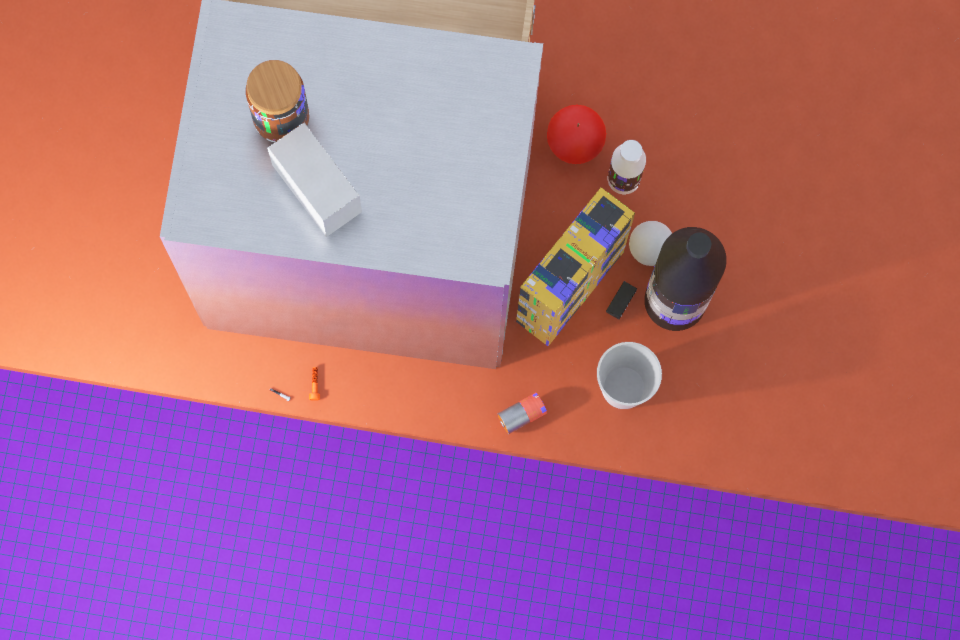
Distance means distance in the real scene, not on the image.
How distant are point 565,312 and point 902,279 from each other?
500mm

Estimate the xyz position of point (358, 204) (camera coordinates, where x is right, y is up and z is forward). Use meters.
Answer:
(-0.143, 0.136, 2.607)

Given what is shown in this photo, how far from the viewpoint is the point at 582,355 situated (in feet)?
10.18

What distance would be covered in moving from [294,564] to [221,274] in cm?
100.8

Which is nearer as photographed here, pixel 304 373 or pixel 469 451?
pixel 304 373

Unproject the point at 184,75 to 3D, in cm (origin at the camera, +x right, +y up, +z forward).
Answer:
(-42.5, 35.2, 318.8)

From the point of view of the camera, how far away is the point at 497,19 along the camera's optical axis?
2.80m

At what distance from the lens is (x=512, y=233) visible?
264.2 centimetres

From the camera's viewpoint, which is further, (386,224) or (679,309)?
(679,309)

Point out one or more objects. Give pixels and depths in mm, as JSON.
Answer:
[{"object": "block", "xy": [621, 300], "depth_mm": 3108}, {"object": "bottle", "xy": [626, 167], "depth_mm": 3052}]

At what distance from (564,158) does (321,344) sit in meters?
0.43

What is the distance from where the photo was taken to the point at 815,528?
145.21 inches

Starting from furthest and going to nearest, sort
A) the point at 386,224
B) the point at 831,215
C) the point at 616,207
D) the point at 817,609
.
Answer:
the point at 817,609 > the point at 831,215 > the point at 616,207 > the point at 386,224

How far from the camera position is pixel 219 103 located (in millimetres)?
2675

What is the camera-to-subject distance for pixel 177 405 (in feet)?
12.21

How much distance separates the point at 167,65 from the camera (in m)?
3.19

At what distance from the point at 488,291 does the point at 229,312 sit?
18.59 inches

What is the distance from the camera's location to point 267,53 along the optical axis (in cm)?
269.0
